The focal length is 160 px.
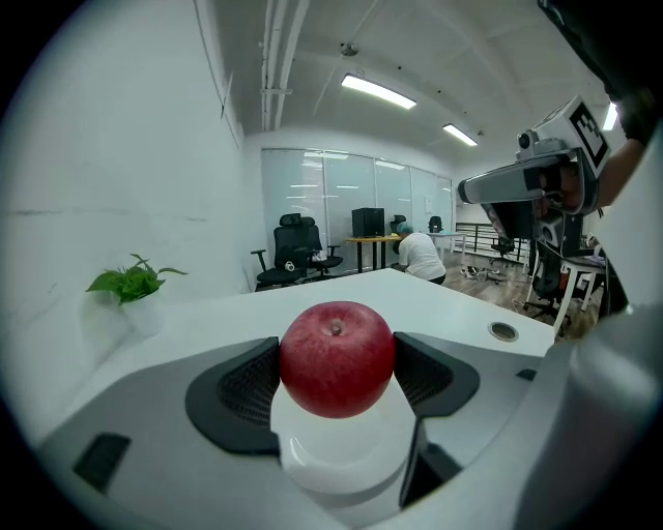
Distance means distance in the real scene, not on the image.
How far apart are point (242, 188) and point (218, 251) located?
4.812 ft

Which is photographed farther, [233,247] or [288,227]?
[288,227]

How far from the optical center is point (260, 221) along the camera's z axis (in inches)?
90.83

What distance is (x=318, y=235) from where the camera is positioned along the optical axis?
8.710ft

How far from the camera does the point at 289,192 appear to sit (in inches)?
94.65

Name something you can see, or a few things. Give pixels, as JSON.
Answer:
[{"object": "white plate", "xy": [342, 459]}]

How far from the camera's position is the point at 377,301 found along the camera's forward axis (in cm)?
40.3

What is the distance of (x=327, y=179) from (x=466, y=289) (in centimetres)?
289.6

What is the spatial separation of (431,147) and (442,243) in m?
2.713

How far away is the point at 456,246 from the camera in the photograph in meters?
4.296

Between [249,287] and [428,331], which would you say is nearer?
[428,331]

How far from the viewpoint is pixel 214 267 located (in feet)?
2.966

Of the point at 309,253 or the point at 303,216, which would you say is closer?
the point at 309,253

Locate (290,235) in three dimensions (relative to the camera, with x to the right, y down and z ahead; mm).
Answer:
(-600, -389, 2119)

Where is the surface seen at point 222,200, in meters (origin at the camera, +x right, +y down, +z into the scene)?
(-0.954, -0.541, 1.118)

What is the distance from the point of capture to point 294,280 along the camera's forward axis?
5.526 feet

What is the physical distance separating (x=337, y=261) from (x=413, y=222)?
2405 mm

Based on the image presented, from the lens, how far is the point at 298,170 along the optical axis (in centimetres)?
237.5
